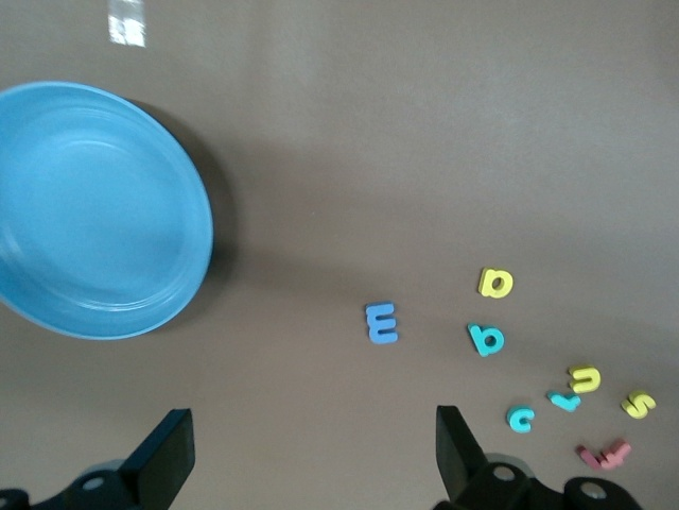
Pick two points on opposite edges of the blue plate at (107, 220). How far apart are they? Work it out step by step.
True span ≈ 19.4 cm
Edge pixels: (106, 91), (106, 338)
Apparent span = 338 − 91 = 247 px
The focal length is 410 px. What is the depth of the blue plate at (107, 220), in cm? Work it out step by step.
Depth = focal length × true span ÷ apparent span = 410 × 19.4 ÷ 247 = 32.2 cm
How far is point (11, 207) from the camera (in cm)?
32.6
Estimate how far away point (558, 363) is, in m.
0.372
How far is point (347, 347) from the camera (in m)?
0.369
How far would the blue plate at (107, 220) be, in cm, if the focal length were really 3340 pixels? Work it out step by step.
Depth = focal length × true span ÷ apparent span = 3340 × 19.4 ÷ 247 = 262.3 cm
